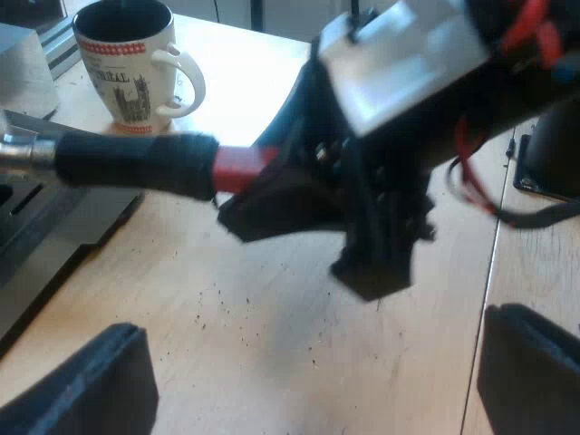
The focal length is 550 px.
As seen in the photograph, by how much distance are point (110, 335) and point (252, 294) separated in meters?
0.28

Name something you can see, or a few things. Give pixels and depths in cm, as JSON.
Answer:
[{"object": "table", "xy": [272, 344], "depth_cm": 36.5}, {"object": "mug", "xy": [127, 68], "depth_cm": 45.0}, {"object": "handle", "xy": [136, 163], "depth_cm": 25.0}]

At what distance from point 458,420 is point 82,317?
25.1 cm

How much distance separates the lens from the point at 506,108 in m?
0.18

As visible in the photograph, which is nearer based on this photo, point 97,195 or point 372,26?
point 372,26

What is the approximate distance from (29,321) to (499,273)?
0.33 m

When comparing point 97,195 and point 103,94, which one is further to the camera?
point 103,94

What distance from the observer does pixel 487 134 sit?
18.5 centimetres

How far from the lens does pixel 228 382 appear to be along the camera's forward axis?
0.34 meters

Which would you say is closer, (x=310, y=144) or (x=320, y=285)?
(x=310, y=144)

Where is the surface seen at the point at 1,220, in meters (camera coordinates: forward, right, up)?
(0.357, -0.191, 0.007)

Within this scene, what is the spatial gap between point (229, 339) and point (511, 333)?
0.930ft

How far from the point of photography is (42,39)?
1.855 feet

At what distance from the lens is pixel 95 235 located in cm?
40.0

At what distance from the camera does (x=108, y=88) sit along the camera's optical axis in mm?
468

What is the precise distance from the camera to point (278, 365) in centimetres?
35.4

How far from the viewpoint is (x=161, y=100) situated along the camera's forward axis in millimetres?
491

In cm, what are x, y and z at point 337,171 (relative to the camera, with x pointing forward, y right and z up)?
(20.5, 1.5, 2.2)
